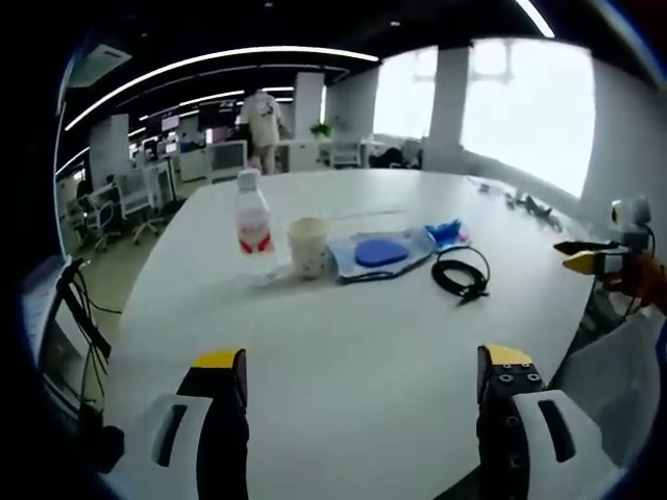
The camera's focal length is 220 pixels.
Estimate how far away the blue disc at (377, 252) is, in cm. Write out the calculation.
Actual size ≈ 10.7 cm
Edges: (354, 252), (409, 252)
Size in pixels = 409 - 354 = 55 px
Distance = focal length × actual size / size in pixels = 220 × 10.7 / 55 = 42.8 cm
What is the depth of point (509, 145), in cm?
180.8
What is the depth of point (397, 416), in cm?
18.1
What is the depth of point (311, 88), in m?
4.233
